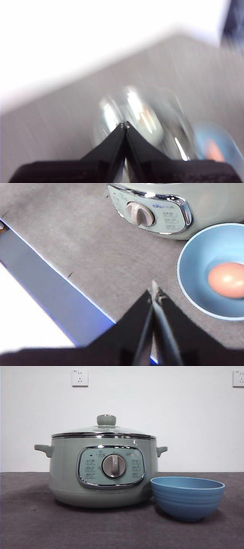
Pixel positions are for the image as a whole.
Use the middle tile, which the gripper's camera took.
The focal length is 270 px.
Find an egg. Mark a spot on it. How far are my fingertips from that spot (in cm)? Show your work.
Where the fingertips would meet: at (154, 295), depth ~ 13.4 cm
Egg: at (232, 279), depth ~ 32.0 cm
Forward = object depth - fingertip depth = 32.0 - 13.4 = 18.6 cm
Right of the fingertips ~ 9.2 cm
Down from the fingertips ~ 1.7 cm
Total distance = sqrt(forward**2 + right**2 + down**2) = sqrt(18.6**2 + 9.2**2 + 1.7**2) = 20.8 cm
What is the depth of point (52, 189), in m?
0.533
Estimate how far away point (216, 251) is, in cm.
35.7
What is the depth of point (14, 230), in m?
0.498
